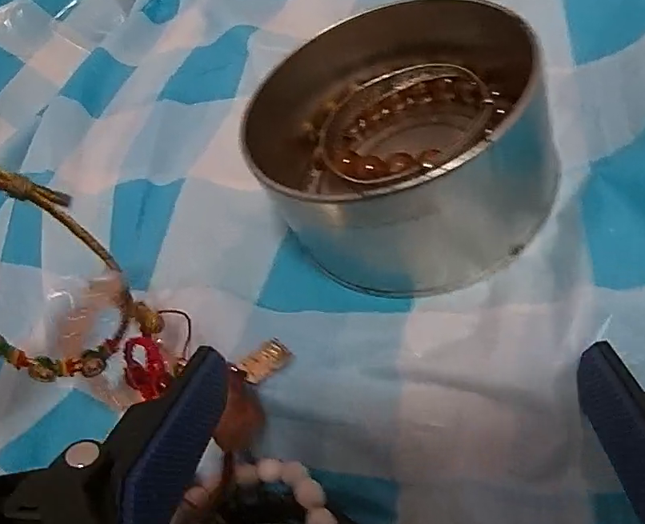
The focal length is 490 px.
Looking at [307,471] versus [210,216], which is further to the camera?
[210,216]

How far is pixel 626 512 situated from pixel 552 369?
0.140 feet

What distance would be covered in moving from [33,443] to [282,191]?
15.9 centimetres

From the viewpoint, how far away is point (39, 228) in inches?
9.93

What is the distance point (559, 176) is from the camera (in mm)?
147

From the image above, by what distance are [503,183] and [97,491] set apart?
118 millimetres

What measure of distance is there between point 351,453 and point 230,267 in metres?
0.087

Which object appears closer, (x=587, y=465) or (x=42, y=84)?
(x=587, y=465)

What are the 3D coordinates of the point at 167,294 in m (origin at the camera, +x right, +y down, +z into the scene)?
(-0.063, 0.014, 0.194)

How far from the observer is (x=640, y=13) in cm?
15.4

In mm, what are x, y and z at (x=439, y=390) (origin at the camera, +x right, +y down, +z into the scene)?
(31, 36, 129)

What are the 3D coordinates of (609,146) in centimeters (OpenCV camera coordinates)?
(9.5, -3.8, 14.1)

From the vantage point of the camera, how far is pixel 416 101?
7.25 inches

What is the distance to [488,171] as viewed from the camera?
11.7 cm

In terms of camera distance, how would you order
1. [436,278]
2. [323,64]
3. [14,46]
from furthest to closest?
[14,46]
[323,64]
[436,278]

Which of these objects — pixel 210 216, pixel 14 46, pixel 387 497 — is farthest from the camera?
pixel 14 46

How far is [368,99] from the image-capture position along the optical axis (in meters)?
0.187

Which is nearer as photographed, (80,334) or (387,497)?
(387,497)

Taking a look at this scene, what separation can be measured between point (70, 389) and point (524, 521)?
0.185m

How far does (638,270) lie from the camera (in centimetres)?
11.2

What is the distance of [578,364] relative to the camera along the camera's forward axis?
4.39 inches

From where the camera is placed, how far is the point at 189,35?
299mm

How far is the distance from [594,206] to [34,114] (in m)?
0.406
